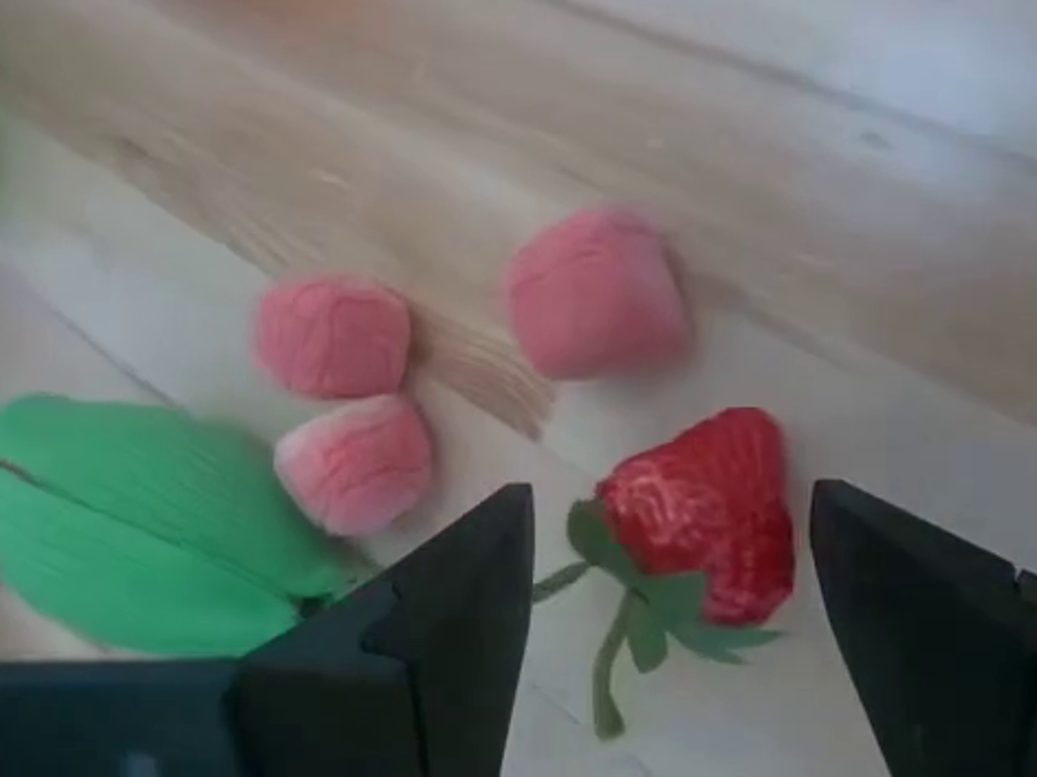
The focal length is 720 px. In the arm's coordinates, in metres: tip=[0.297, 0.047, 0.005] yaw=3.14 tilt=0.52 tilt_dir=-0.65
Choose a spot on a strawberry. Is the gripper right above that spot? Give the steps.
Strawberry: pixel (710, 513)
Where the gripper would land: (675, 507)
Error right in the image ≈ 0.007 m
Error up in the image ≈ 0.002 m
Image right, in the arm's axes = (cos(yaw), sin(yaw)) = (cos(3.14), sin(3.14)) = (-1.000, 0.002)
Image up, in the arm's axes = (-sin(yaw), cos(yaw)) = (-0.002, -1.000)
Move = error right · image right + error up · image up = 0.007 · (-1.000, 0.002) + 0.002 · (-0.002, -1.000) = (-0.007, -0.002) m
Goal = tip + move = (0.297, 0.047) + (-0.007, -0.002) = (0.290, 0.045) m
Length of the move = √((-0.007)² + (-0.002)²) = 0.007 m
Lined up (within 0.02 m)? 0.007 < 0.02, so yes
